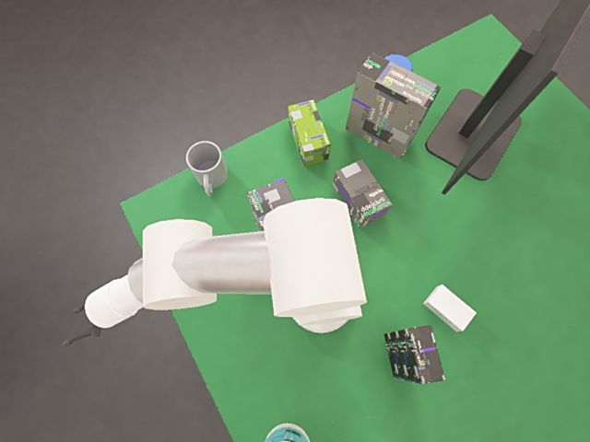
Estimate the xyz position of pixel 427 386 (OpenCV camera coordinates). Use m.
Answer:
(0.259, 0.325, 0.737)

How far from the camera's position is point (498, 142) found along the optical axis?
0.907 meters

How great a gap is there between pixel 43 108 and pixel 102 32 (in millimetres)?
484

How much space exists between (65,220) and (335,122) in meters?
1.218

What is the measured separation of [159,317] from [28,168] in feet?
2.916

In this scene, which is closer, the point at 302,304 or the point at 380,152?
the point at 302,304

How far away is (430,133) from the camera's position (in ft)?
3.045

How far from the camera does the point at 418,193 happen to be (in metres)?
0.874

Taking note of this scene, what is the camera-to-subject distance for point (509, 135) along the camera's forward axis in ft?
2.995

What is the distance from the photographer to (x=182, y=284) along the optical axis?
0.532m

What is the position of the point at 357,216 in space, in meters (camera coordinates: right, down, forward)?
(0.135, -0.009, 0.818)

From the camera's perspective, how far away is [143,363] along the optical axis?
1.350m

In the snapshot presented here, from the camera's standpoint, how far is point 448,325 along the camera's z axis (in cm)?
77.5

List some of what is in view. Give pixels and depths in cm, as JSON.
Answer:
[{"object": "block", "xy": [449, 308], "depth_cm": 75.5}, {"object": "box", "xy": [309, 133], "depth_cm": 84.8}]

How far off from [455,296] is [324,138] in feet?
1.426

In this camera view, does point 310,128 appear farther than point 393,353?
Yes

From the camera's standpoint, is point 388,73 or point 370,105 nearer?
point 388,73

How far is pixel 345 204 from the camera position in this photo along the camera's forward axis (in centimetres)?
45.2
